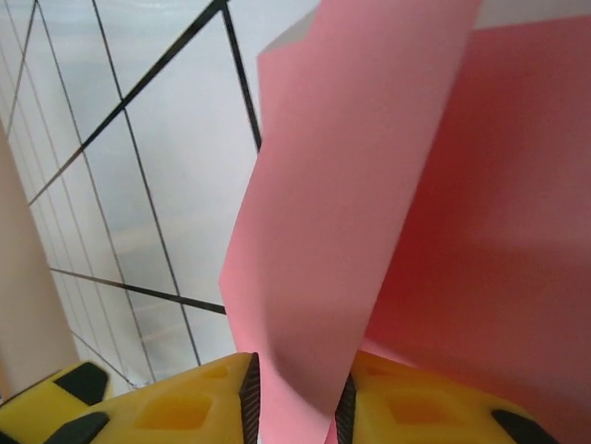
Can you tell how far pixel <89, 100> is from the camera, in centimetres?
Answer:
Somewhere near 22.6 centimetres.
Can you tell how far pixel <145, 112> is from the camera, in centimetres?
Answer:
Somewhere near 17.1 centimetres.
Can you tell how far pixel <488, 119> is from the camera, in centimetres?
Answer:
Somewhere near 6.6 centimetres.
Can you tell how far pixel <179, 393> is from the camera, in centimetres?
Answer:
Somewhere near 7.0 centimetres.
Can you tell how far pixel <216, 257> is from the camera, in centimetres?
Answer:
Somewhere near 15.5 centimetres.
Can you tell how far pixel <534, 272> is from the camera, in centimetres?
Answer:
Somewhere near 6.7 centimetres.
